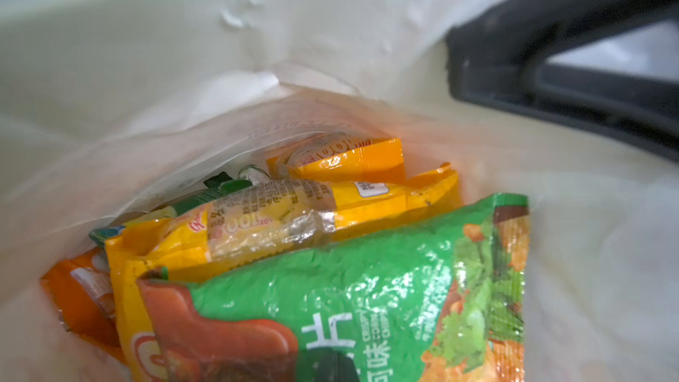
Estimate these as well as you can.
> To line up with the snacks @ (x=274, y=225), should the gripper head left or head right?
left
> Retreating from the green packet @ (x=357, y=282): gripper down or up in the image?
down
